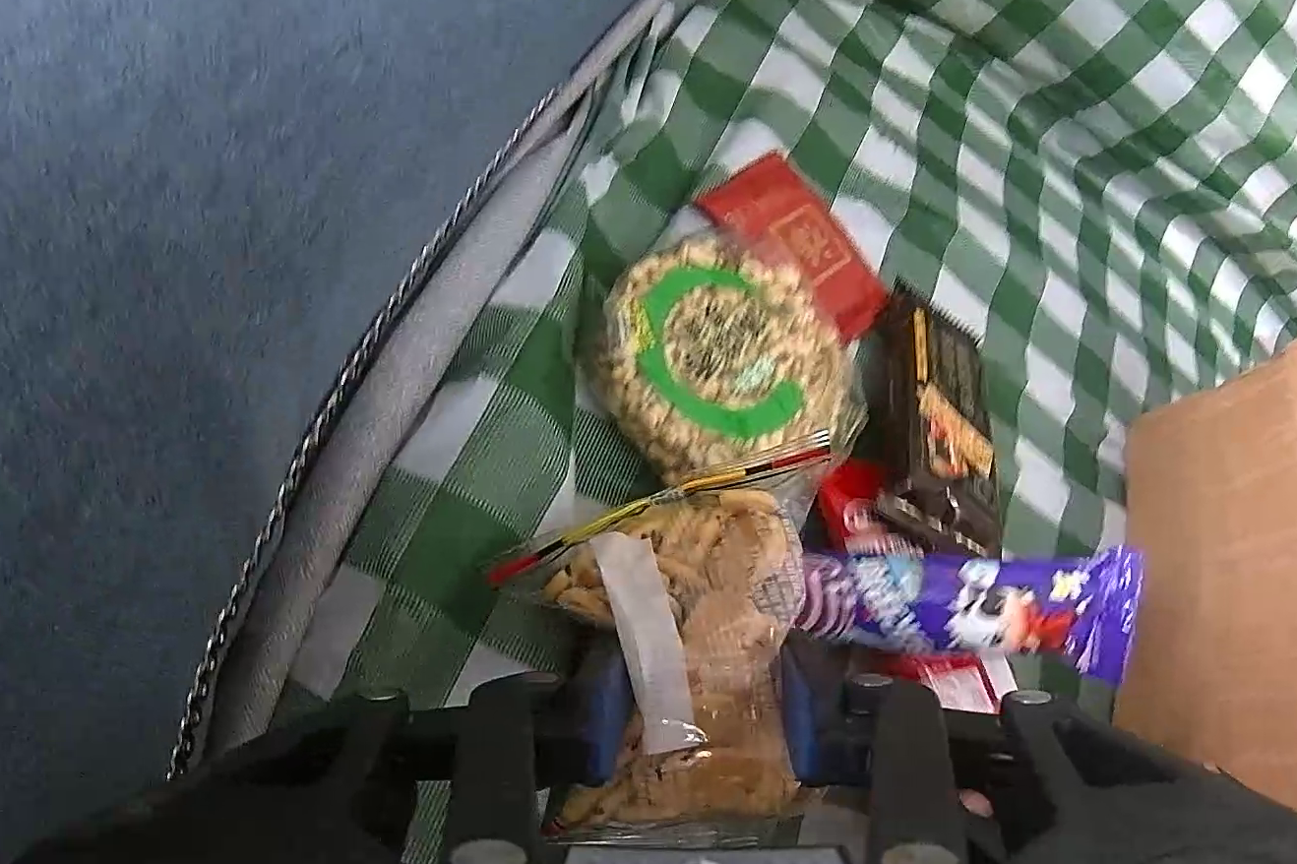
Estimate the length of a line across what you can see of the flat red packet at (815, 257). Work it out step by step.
Real size ~ 7.8 cm
Edge pixels: (733, 175), (875, 317)
Size in pixels = sqrt((875 - 733)**2 + (317 - 175)**2) = 201 px
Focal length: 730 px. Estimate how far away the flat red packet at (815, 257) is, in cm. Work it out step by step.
Distance from the camera = focal length * real size / size in pixels = 730 * 7.8 / 201 = 28.3 cm
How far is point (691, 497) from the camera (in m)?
0.165
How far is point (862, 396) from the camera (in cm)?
26.6
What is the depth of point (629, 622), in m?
0.141
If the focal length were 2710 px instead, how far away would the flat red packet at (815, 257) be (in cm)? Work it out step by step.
Distance from the camera = focal length * real size / size in pixels = 2710 * 7.8 / 201 = 105.2 cm
